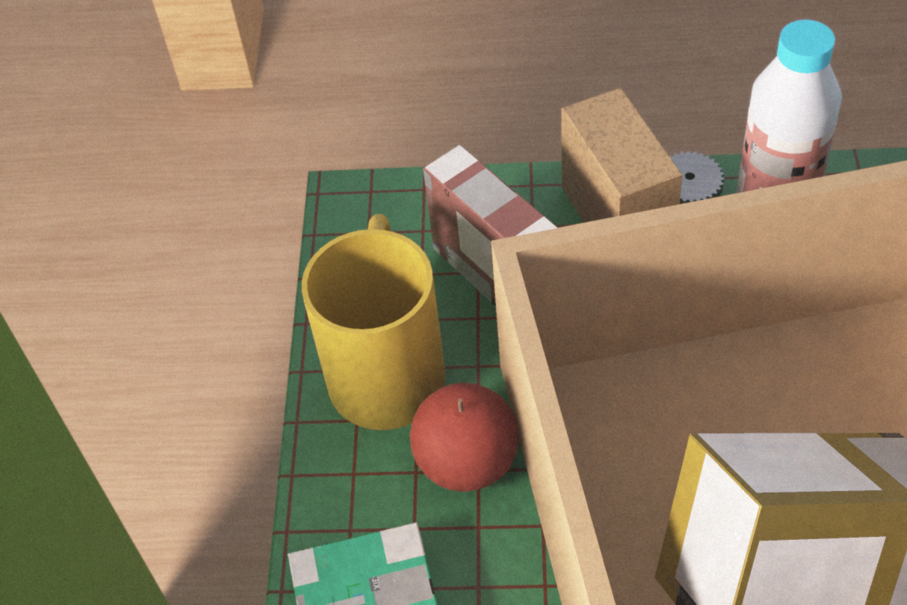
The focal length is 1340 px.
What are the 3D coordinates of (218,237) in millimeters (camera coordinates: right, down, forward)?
(-326, -90, 1861)

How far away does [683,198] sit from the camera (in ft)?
2.846

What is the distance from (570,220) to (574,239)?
0.541ft

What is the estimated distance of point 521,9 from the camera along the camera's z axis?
2.097 metres

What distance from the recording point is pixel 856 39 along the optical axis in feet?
6.583

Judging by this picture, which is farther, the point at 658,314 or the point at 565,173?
the point at 565,173

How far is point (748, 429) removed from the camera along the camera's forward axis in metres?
0.768

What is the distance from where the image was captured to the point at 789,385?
0.784 meters

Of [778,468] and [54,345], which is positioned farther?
[54,345]

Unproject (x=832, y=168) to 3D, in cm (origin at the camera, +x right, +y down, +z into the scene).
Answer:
(25.0, -8.9, 88.4)

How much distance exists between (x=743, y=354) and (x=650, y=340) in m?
0.056

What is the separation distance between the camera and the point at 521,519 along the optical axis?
29.42 inches

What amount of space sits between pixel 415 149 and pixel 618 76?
32.8cm

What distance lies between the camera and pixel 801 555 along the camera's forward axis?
22.83 inches

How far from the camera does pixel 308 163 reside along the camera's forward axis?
1933 mm

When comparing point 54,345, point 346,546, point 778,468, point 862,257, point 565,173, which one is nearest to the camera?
point 778,468

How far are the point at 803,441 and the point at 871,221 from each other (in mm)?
174
